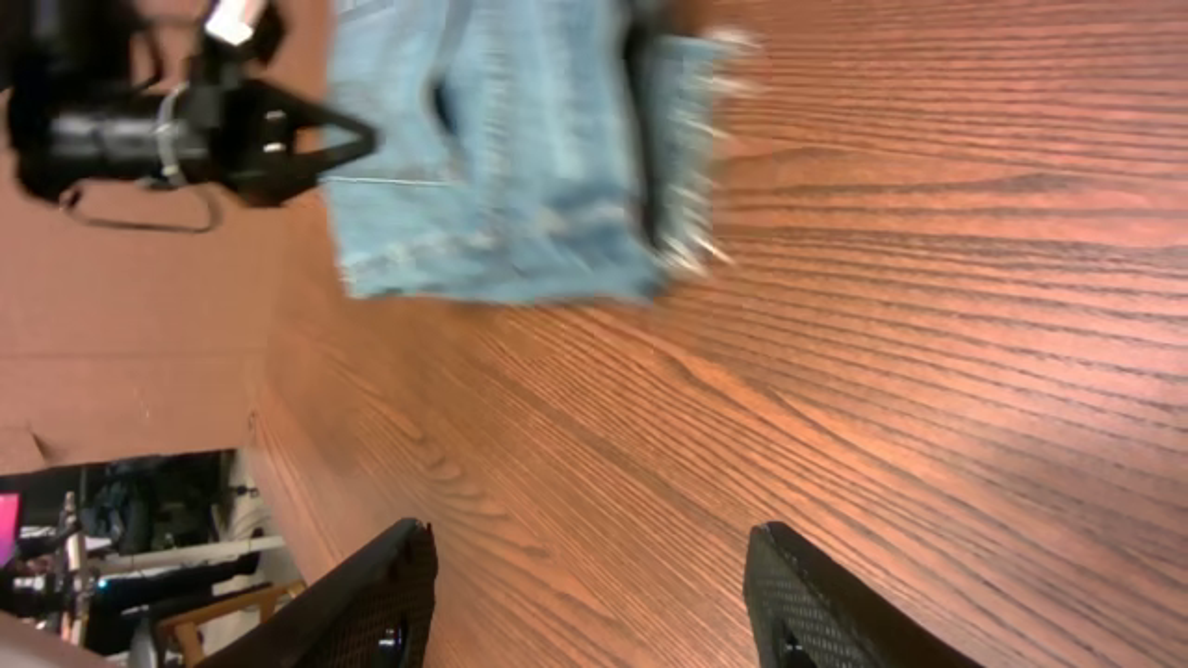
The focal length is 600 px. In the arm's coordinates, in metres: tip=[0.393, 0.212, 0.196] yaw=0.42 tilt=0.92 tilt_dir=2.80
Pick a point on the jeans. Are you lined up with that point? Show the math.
Jeans: at (503, 169)
Going straight down, the gripper lands at: (940, 475)
Error right in the picture ≈ -0.221 m
Error up in the picture ≈ 0.181 m
Picture right, in the arm's axes = (cos(yaw), sin(yaw)) = (cos(0.42), sin(0.42)) = (0.913, 0.408)
Picture up, in the arm's axes = (-sin(yaw), cos(yaw)) = (-0.408, 0.913)
Move = error right × picture right + error up × picture up = -0.221 × (0.913, 0.408) + 0.181 × (-0.408, 0.913) = (-0.276, 0.075) m
New position = tip + move = (0.393, 0.212) + (-0.276, 0.075) = (0.117, 0.287) m
Length of the move = √((-0.276)² + 0.075²) = 0.286 m
Lined up (within 0.02 m)? 0.286 ≥ 0.02, so no
